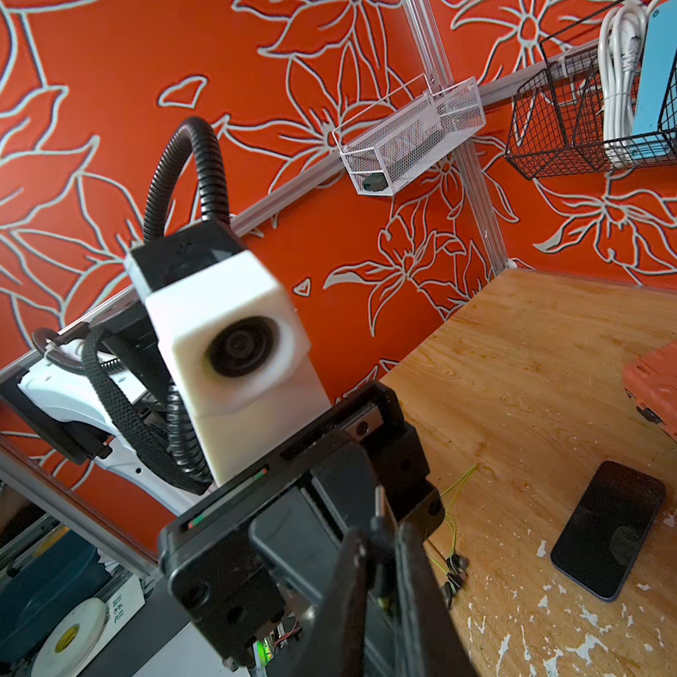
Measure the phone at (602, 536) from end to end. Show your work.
Real size ~ 14.5 cm
Opposite edges: (579, 583), (635, 470)
Apparent size = sqrt((635 - 579)**2 + (583 - 470)**2) = 126 px
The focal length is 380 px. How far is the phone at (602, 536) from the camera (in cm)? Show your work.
Distance = focal length * real size / apparent size = 380 * 14.5 / 126 = 43.7 cm
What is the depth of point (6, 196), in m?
0.52
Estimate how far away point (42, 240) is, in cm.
55.5
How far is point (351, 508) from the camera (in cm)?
13.1
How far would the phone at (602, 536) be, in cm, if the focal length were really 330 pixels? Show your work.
Distance = focal length * real size / apparent size = 330 * 14.5 / 126 = 38.0 cm
